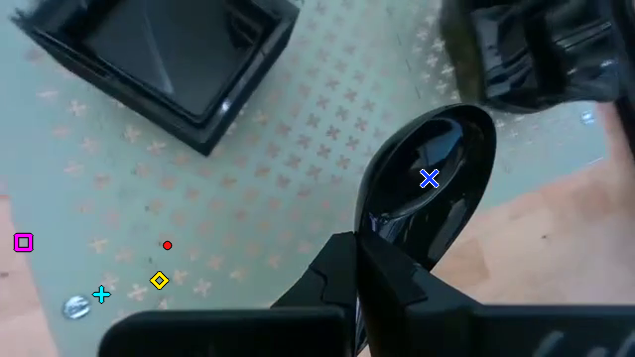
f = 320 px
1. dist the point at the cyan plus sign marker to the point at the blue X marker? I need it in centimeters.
roughly 13.6 centimetres
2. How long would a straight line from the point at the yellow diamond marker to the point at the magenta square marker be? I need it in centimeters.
Roughly 5.1 centimetres.
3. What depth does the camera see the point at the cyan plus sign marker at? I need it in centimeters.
Approximately 12.7 centimetres.
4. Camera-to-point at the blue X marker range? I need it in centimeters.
11.9 centimetres.
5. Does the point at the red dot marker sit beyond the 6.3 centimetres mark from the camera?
yep
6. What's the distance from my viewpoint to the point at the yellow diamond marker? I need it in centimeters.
I'd say 13.3 centimetres.
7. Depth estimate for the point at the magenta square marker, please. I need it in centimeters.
Its depth is about 12.1 centimetres.
